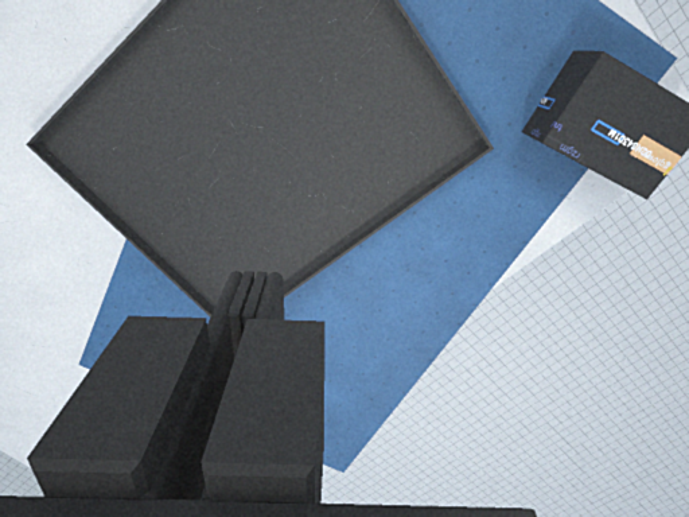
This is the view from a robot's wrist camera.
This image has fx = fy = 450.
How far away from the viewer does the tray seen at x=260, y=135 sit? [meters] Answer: 0.352 meters or so.
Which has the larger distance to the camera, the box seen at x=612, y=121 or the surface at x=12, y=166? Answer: The surface at x=12, y=166, by depth.
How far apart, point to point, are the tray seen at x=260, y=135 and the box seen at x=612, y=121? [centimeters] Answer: They're about 25.0 centimeters apart.
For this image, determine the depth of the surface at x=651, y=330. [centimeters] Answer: It's 144.7 centimeters away.
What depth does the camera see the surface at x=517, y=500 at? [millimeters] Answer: About 1798 millimeters from the camera.
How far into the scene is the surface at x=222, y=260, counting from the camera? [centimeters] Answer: Approximately 39.9 centimeters.
